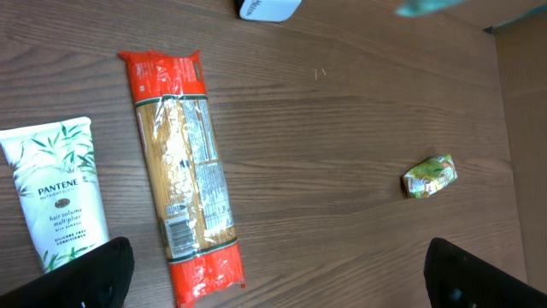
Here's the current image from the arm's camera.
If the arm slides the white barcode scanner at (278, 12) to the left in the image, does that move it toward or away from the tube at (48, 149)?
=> Toward.
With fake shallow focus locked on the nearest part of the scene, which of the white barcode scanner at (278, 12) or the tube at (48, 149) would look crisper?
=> The tube.
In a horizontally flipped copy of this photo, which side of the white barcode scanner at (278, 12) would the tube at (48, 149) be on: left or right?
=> Right.
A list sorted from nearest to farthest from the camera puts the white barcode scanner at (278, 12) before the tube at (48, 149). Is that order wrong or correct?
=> Wrong.
